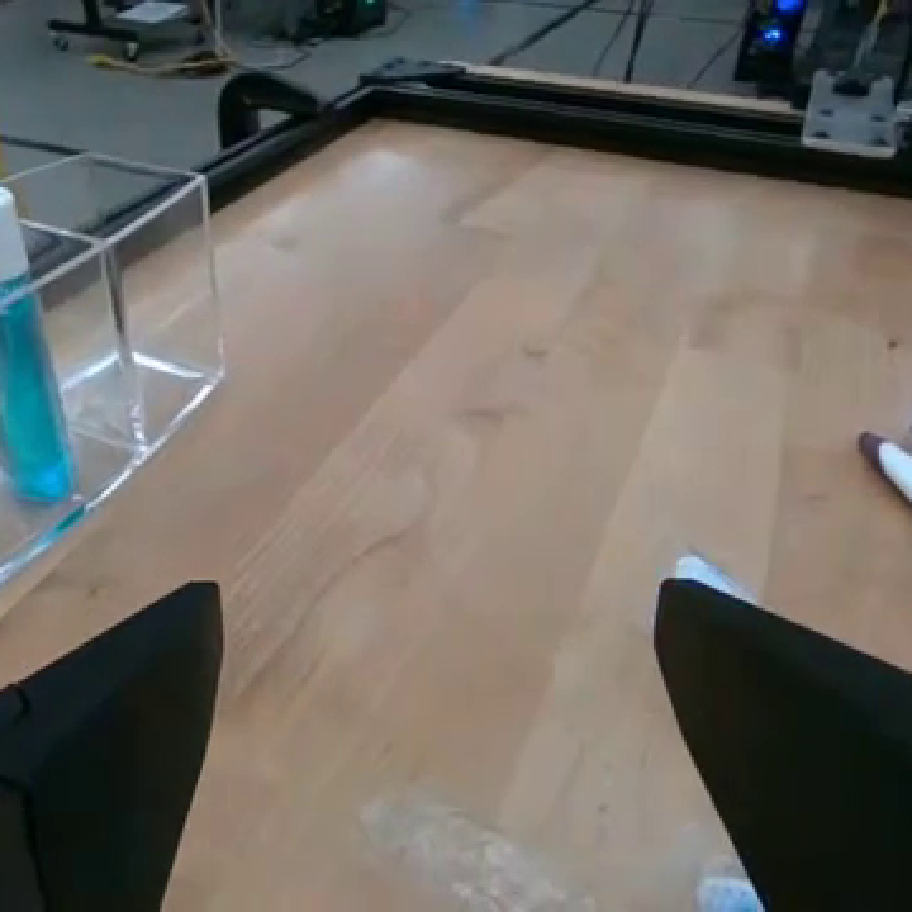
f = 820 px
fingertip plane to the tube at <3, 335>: 12.5 cm
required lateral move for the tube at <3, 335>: left
